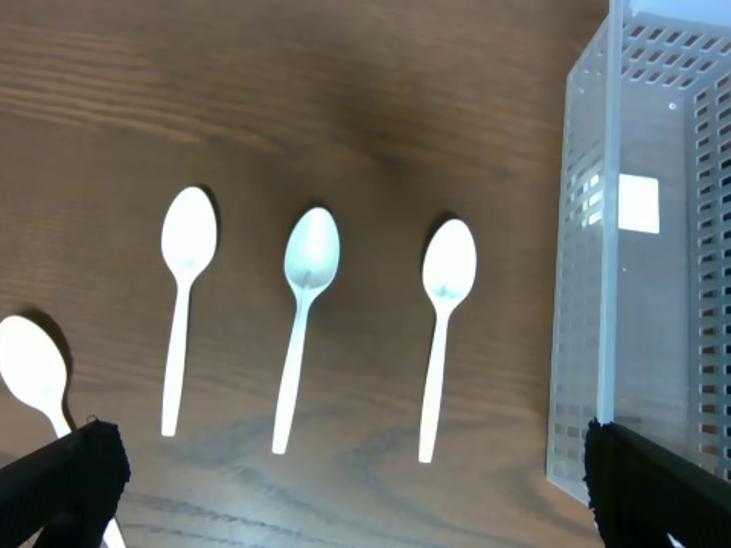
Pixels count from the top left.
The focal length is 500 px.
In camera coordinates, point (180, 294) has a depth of 33.7 cm.
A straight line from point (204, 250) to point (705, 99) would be 39.8 cm long.
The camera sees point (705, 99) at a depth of 39.0 cm.
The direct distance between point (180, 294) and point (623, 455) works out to 30.7 cm.
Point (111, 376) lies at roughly 32.5 cm from the camera.
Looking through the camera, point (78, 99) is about 36.2 cm away.
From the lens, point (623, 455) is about 8.4 cm away.
